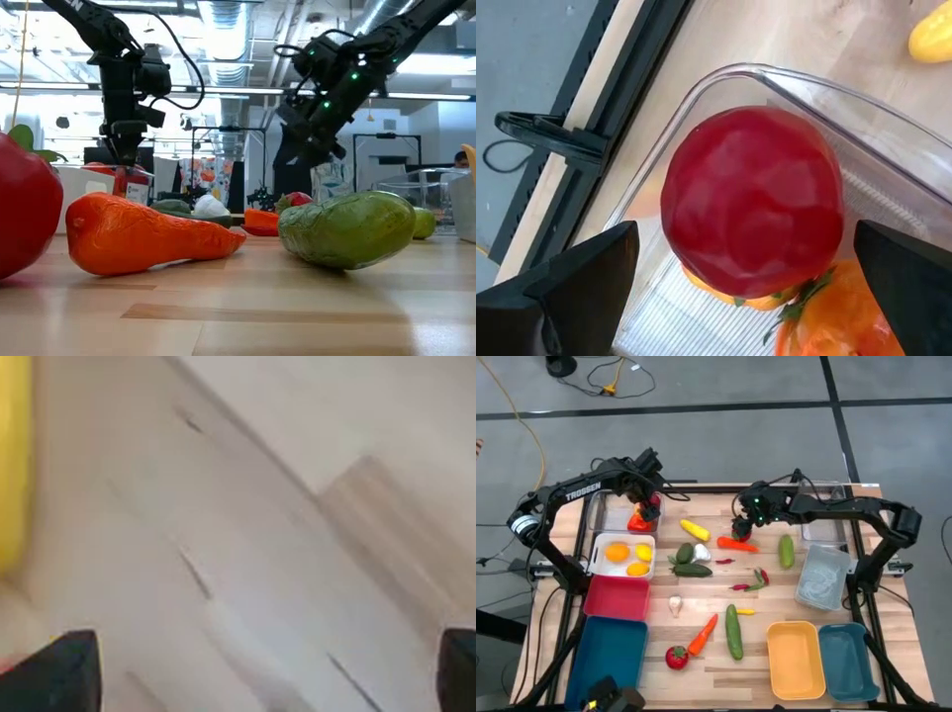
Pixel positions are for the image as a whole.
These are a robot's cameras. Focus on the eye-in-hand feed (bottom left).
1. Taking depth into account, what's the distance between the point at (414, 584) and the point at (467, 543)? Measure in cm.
2.1 cm.
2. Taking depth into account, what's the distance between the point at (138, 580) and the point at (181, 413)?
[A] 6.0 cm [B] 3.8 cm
[A] 6.0 cm
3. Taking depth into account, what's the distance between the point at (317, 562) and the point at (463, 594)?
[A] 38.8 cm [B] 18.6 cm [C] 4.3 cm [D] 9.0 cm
[C] 4.3 cm
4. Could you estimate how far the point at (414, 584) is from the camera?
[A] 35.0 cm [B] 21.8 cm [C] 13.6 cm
[B] 21.8 cm
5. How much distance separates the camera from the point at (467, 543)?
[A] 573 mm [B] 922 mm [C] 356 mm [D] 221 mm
[D] 221 mm
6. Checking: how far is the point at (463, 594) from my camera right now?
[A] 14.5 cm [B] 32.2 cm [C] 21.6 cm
[C] 21.6 cm
